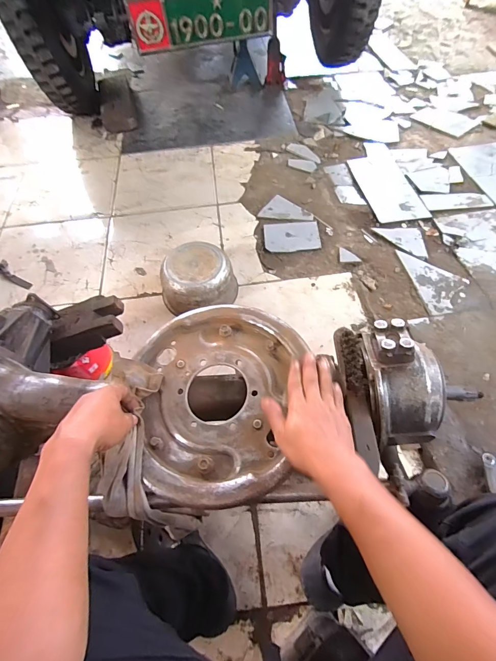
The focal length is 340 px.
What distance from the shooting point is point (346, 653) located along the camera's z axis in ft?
1.45

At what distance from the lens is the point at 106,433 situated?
0.38m

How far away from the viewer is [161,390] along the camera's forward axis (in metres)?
0.52

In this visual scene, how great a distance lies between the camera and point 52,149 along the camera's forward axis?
5.445ft

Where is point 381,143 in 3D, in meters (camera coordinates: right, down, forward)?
(0.568, -0.795, 1.423)

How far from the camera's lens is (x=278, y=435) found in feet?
1.38

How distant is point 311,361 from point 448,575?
0.883 feet

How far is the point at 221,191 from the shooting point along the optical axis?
1.29 meters

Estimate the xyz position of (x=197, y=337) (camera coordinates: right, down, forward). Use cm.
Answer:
(-8.5, 1.2, 56.7)

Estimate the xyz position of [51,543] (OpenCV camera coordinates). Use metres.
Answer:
(-0.169, 0.184, 0.289)

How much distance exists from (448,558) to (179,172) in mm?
1438

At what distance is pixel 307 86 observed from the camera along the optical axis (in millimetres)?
1684

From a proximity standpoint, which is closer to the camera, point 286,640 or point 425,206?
point 286,640

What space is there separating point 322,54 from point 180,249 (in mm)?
1432

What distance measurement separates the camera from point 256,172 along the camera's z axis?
1.35 meters

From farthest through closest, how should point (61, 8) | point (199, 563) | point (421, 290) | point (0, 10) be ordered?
1. point (61, 8)
2. point (0, 10)
3. point (421, 290)
4. point (199, 563)

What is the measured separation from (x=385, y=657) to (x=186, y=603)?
28.5cm

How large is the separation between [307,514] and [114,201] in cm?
125.4

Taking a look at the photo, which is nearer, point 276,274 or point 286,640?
point 286,640

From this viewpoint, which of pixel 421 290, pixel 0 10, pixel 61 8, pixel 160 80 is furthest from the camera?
pixel 160 80

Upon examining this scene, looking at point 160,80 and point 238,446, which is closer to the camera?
point 238,446

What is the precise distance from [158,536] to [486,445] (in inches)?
29.06

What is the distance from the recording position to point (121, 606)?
1.119ft
